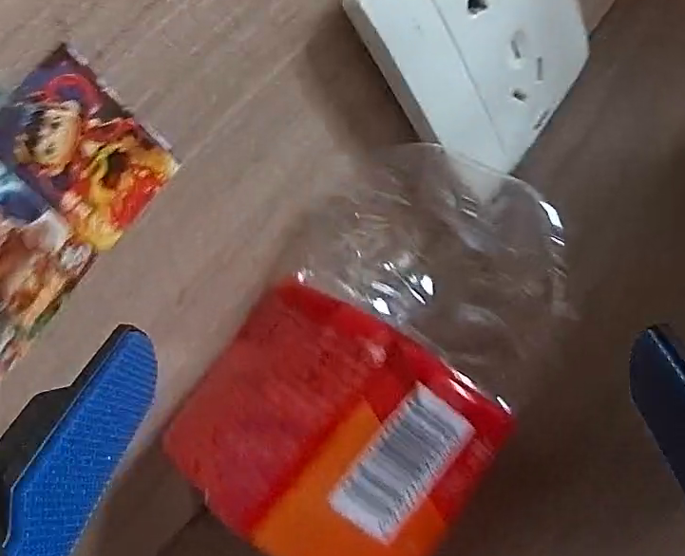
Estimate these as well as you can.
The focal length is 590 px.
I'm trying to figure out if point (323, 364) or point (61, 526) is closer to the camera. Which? point (61, 526)
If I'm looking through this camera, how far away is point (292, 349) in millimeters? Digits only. 136
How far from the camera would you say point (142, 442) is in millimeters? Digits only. 151
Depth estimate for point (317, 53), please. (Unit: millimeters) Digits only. 138
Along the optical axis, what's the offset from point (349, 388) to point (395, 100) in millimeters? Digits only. 34
